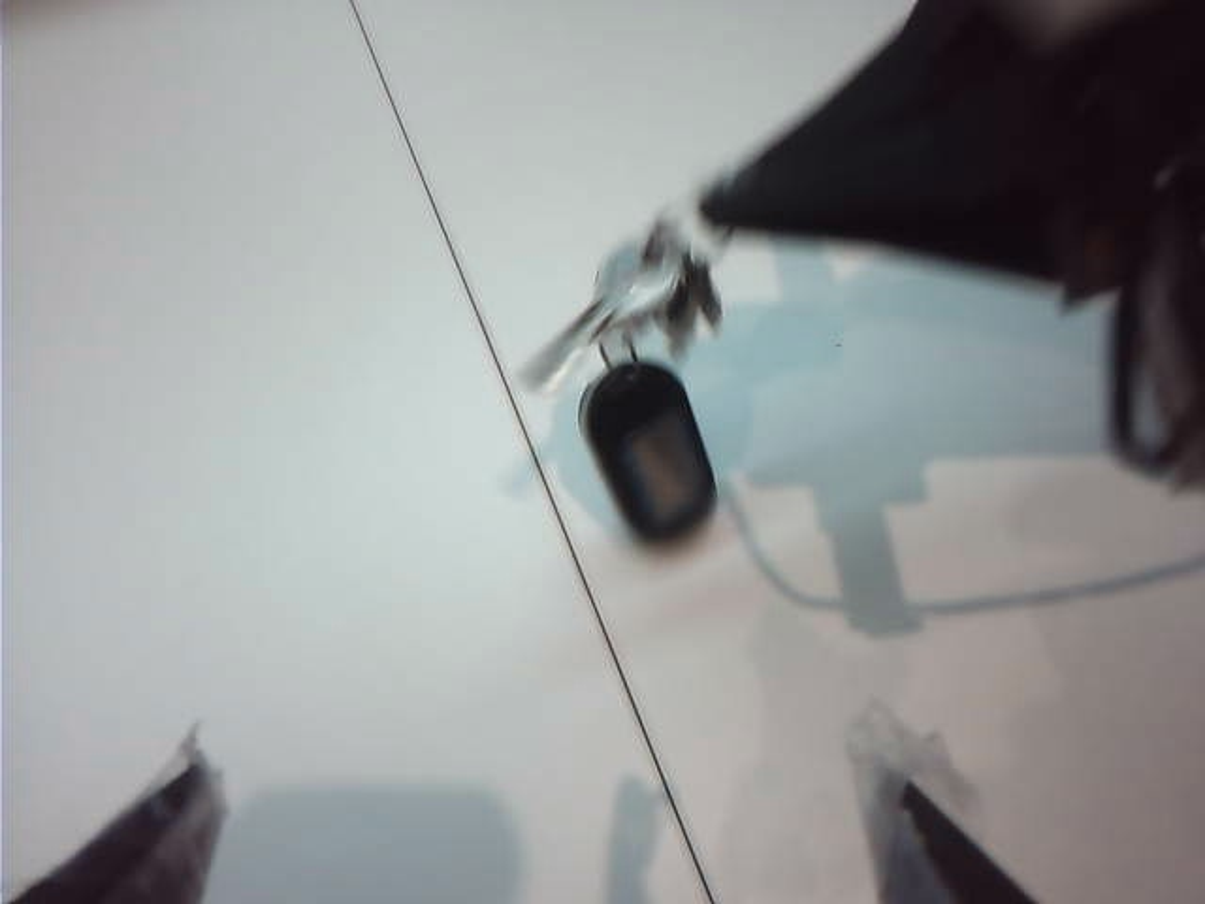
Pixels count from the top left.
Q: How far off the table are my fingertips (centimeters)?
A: 17.0 centimeters
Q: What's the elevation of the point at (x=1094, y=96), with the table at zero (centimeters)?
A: 16.2 centimeters
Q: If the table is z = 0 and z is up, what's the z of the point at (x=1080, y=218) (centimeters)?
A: 15.3 centimeters
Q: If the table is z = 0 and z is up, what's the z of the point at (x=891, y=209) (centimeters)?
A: 13.4 centimeters
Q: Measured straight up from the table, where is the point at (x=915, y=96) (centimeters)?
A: 14.5 centimeters
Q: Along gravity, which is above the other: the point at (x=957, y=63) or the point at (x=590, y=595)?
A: the point at (x=957, y=63)
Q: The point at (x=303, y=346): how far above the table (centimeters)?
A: 0.0 centimeters
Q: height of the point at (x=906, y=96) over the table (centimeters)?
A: 14.3 centimeters
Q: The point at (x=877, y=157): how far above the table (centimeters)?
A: 13.5 centimeters
